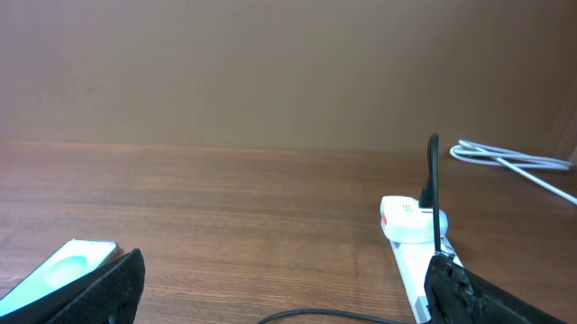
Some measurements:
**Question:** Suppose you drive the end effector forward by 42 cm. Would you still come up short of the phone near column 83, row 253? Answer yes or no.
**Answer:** No.

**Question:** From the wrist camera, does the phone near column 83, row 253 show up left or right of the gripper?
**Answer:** Left.

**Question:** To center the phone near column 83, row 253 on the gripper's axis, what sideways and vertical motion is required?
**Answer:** Left 24.0 cm; down 17.0 cm.

